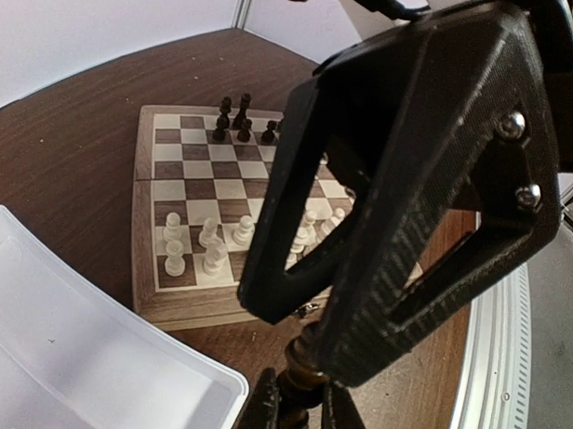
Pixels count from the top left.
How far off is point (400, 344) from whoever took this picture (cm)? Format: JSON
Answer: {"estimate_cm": 5.9}
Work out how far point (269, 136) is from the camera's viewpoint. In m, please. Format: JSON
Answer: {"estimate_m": 0.383}
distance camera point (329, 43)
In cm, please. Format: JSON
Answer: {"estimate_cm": 70.9}
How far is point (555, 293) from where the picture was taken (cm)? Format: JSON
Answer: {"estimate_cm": 41.2}
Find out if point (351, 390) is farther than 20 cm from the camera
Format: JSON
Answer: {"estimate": true}
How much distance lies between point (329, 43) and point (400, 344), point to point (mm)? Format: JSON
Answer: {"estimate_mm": 802}
